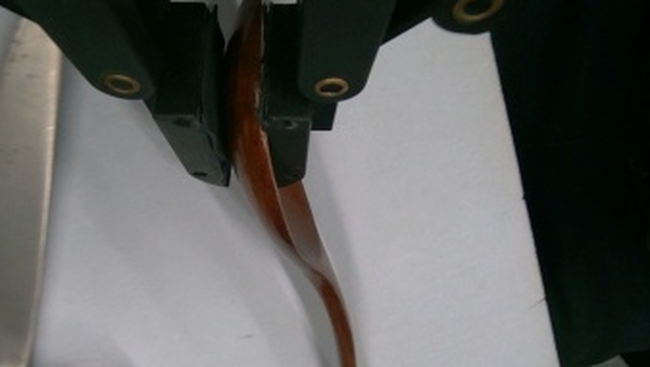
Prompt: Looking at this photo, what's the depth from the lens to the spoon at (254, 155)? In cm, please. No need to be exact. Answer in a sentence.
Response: The camera is 8 cm from the spoon at (254, 155).

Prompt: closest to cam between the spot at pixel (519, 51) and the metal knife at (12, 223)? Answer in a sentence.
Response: The metal knife at (12, 223) is nearer the lens.

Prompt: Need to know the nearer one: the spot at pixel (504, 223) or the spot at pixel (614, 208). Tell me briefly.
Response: the spot at pixel (504, 223)

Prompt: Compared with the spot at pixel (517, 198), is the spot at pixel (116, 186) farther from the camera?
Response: nope

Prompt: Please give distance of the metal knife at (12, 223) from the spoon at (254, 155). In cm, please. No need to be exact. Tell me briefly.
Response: Somewhere around 8 cm.

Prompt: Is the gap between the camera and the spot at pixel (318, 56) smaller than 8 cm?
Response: yep

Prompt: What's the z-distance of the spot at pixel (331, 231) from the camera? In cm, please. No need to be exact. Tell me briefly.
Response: Estimated at 14 cm.

